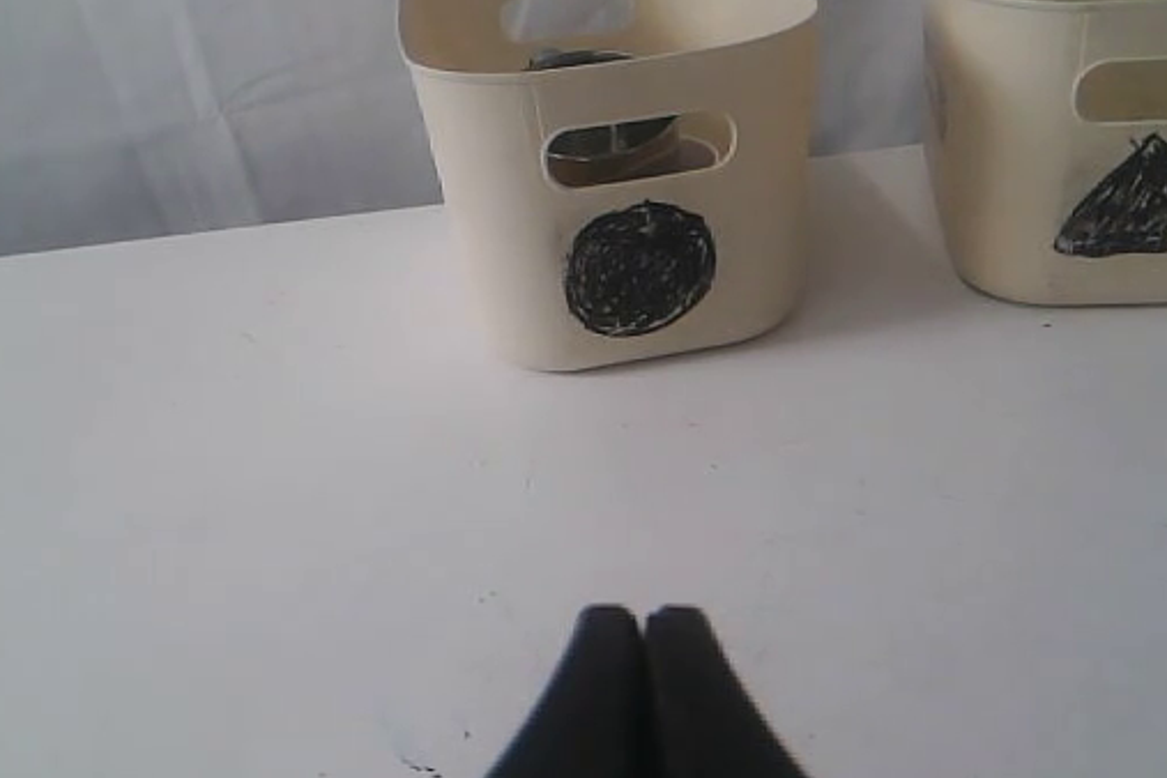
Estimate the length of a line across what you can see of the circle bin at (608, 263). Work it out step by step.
Physical size ≈ 15.8 cm
Edge pixels: (440, 174), (809, 122)
Size in pixels = sqrt((809 - 440)^2 + (174 - 122)^2) = 373 px
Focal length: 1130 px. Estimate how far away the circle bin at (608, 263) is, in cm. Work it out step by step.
Depth = focal length * physical size / size in pixels = 1130 * 15.8 / 373 = 47.9 cm
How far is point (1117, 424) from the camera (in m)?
0.455
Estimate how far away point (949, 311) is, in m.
0.544
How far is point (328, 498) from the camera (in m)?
0.462
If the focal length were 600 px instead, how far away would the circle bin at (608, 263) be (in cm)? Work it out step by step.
Depth = focal length * physical size / size in pixels = 600 * 15.8 / 373 = 25.4 cm
